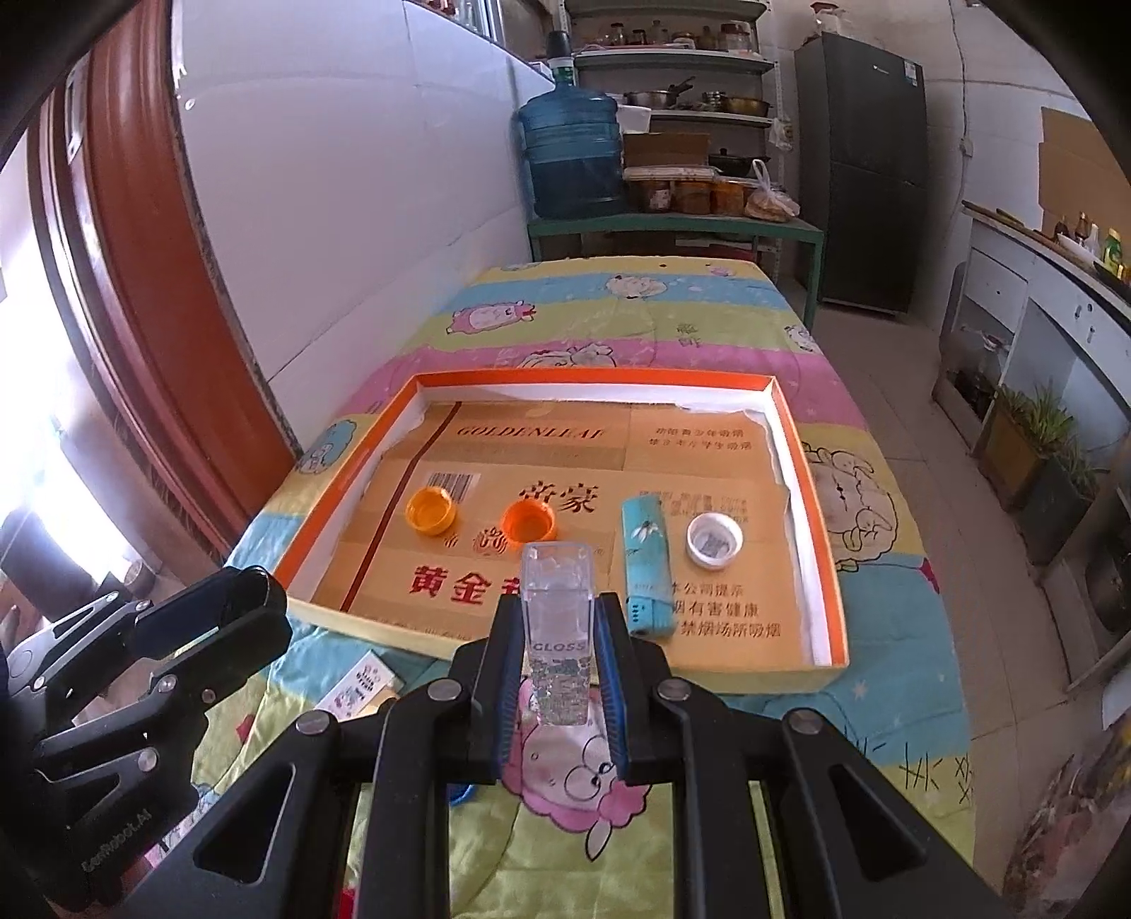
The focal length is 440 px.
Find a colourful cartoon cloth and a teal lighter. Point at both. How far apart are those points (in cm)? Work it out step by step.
Colourful cartoon cloth: pixel (637, 297), depth ≈ 52.1 cm
Teal lighter: pixel (645, 566), depth ≈ 21.4 cm
Gap in the image plane ≈ 29.9 cm
Depth gap = 52.1 - 21.4 = 30.7 cm
Distance = √(gap in the image plane² + depth gap²) = √(29.9² + 30.7²) = 42.9 cm
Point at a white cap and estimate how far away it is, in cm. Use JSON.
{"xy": [715, 541], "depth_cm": 22.4}
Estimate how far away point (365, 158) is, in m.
0.373
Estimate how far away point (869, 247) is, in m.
1.449
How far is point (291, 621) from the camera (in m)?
0.227
